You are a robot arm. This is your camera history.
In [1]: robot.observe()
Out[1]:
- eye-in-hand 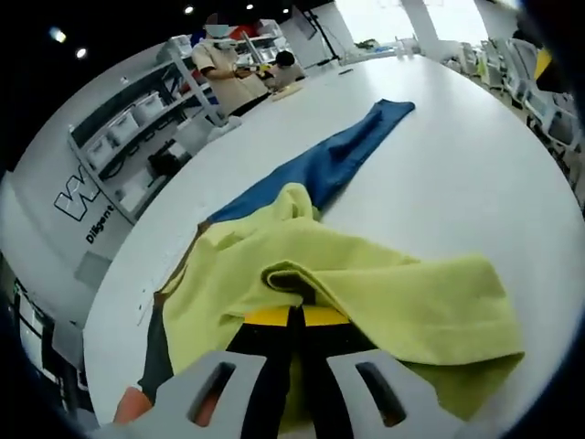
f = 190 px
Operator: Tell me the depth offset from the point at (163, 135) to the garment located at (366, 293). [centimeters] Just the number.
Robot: -186.1
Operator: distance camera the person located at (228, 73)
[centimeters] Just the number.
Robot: 94.1
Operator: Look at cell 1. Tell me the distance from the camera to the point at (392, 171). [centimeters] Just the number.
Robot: 18.4
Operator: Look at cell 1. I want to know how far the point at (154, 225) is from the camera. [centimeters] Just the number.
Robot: 43.1
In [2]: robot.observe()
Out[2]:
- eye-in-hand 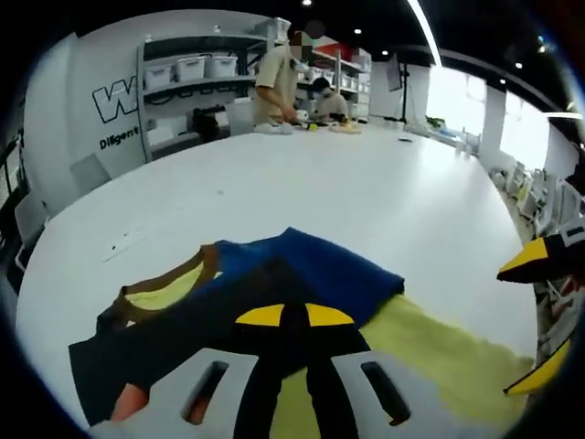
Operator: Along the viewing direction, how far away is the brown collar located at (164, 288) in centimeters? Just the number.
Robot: 16.0
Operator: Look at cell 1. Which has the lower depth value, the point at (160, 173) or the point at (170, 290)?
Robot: point at (170, 290)
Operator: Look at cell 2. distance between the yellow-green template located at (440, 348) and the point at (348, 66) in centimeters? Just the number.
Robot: 414.4
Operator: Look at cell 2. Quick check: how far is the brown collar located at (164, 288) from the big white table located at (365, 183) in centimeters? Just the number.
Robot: 38.6
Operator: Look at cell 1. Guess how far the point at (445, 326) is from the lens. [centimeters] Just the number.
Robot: 6.6
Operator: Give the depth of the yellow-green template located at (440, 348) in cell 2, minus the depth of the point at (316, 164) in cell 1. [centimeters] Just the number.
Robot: -12.0
